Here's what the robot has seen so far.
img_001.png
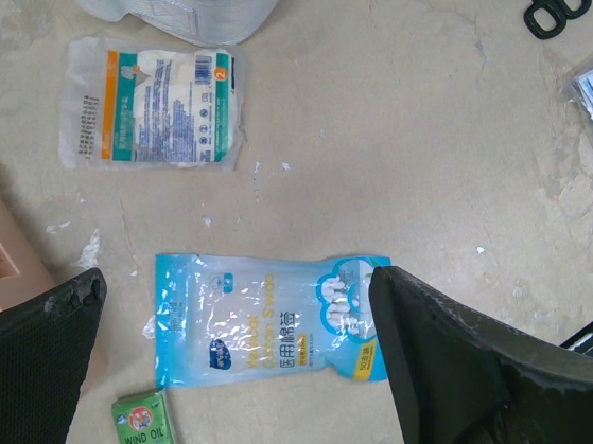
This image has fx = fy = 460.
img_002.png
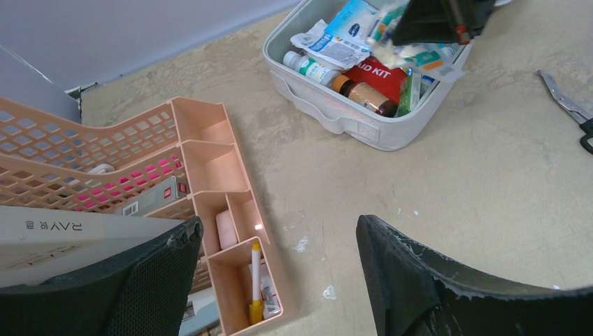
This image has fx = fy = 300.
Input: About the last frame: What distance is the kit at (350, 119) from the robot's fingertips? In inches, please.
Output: 11.0
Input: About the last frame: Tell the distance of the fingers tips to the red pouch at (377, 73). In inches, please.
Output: 15.1
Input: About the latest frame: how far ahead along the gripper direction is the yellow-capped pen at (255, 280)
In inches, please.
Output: 2.3
